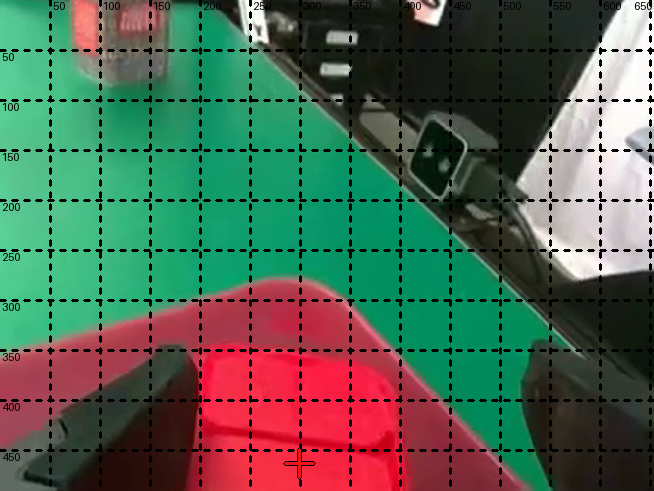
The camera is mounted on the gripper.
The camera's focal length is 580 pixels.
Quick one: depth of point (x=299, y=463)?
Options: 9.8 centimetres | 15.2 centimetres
9.8 centimetres
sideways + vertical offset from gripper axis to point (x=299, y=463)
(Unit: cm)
left by 1.1 centimetres, then down by 0.9 centimetres
